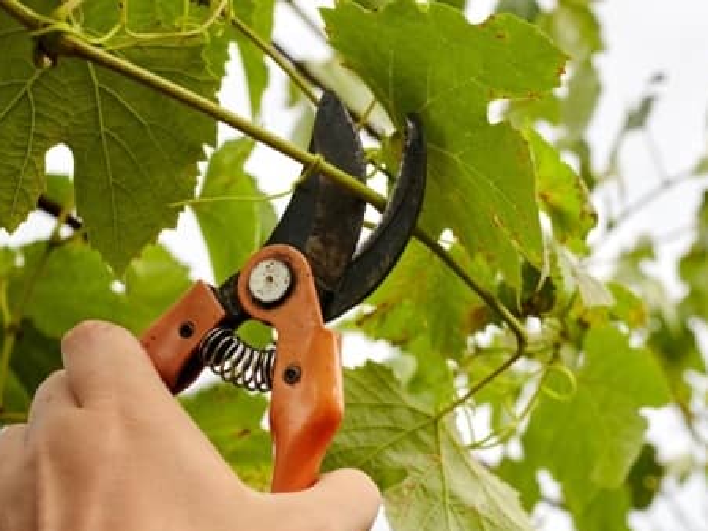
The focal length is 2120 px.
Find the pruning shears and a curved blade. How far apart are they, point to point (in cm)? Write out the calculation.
Pruning shears: at (303, 344), depth ≈ 60.8 cm
Curved blade: at (327, 200), depth ≈ 65.8 cm
Offset in the image plane ≈ 4.6 cm
Depth offset = 65.8 − 60.8 = 5.0 cm
Straight-line distance = √(offset in the image plane² + depth offset²) = √(4.6² + 5.0²) = 6.8 cm
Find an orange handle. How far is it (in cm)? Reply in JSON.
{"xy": [294, 464], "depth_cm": 57.8}
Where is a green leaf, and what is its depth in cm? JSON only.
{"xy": [429, 484], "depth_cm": 77.0}
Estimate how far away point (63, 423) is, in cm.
54.6
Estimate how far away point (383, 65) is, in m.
0.689
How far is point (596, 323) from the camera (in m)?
0.946
